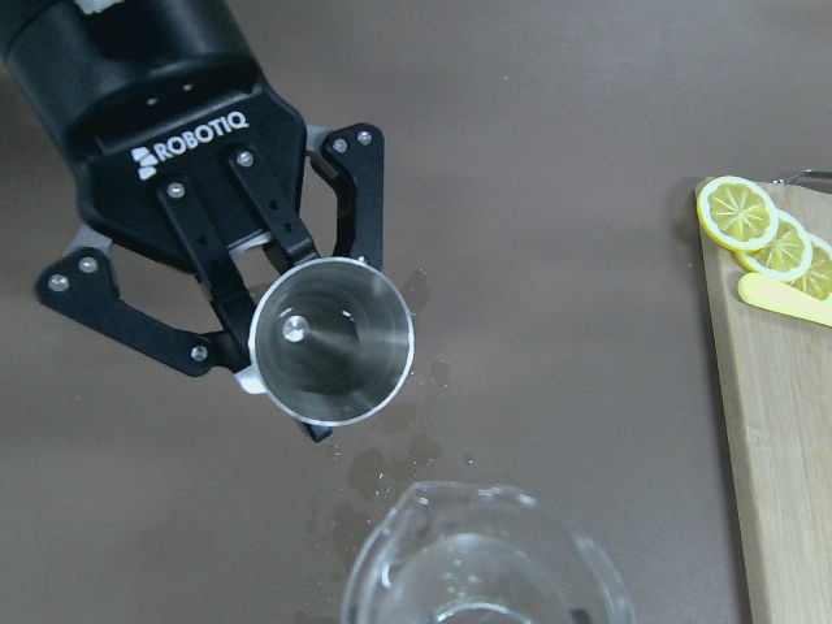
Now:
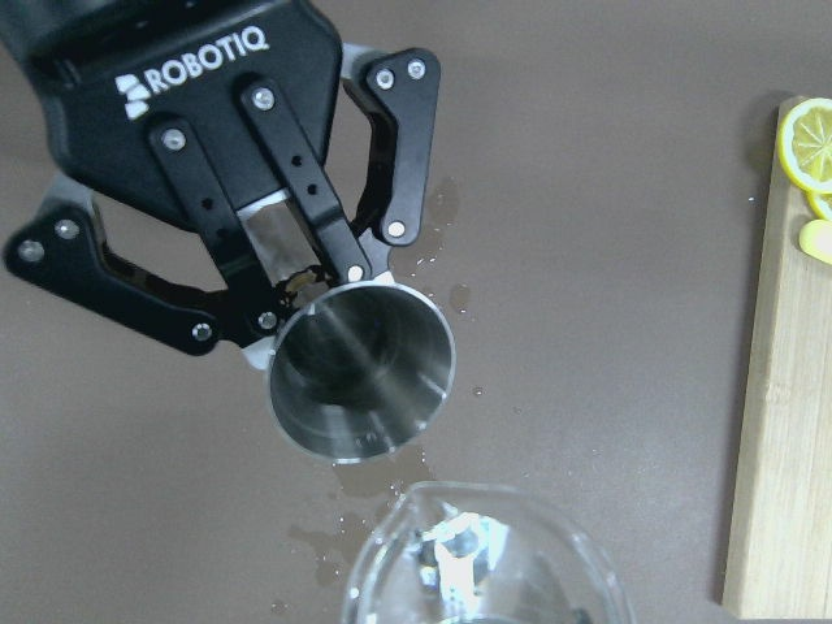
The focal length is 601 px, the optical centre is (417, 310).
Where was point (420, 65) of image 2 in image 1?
[367, 134]
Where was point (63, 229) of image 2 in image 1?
[85, 265]
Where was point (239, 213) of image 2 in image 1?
[230, 250]
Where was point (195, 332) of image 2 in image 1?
[193, 353]
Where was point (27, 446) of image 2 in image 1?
[36, 548]
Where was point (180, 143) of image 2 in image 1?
[180, 193]
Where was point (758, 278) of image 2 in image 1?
[713, 333]
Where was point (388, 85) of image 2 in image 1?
[343, 149]
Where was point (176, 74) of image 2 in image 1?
[177, 146]
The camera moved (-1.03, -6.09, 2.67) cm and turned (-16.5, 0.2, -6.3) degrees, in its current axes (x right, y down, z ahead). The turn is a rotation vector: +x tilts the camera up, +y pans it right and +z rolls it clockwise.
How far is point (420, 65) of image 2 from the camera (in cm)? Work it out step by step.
Same point in image 1: (367, 134)
Lens distortion: small
Without the rotation = (367, 134) rotated by (16.5, -0.2, 6.3) degrees = (390, -83)
Disparity in y = -83 - 65 = -148 px
Pixels from centre = -83 - 310 = -393 px
Depth = (focal length · move down - pixels from centre · move ahead) / disparity = (601 · (-6.09) - (-393) · 2.67) / (-148) = (-3660.09 - (-1049.31)) / (-148) = -2610.78 / (-148) = 17.6 cm
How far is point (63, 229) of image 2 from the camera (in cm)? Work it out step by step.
Same point in image 1: (85, 265)
Lens distortion: small
Without the rotation = (85, 265) rotated by (16.5, -0.2, 6.3) degrees = (74, 41)
Disparity in y = 41 - 229 = -188 px
Pixels from centre = 41 - 310 = -269 px
Depth = (focal length · move down - pixels from centre · move ahead) / disparity = (601 · (-6.09) - (-269) · 2.67) / (-188) = (-3660.09 - (-718.23)) / (-188) = -2941.86 / (-188) = 15.6 cm
